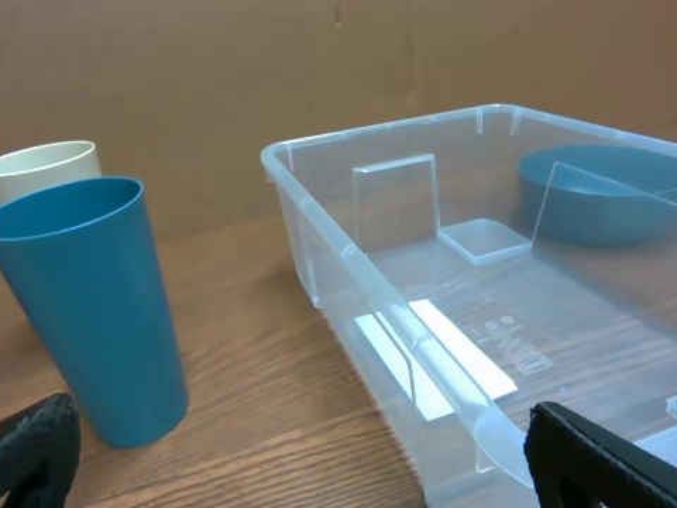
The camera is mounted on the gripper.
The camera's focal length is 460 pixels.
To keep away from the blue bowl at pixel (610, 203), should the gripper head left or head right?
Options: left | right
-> left
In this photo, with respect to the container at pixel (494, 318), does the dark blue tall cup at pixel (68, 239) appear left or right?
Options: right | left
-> left
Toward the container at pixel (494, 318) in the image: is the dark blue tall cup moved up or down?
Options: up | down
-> down
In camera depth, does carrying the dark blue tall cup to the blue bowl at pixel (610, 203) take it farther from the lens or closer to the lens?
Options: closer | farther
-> farther
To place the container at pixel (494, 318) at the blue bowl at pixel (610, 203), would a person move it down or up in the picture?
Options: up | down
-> up
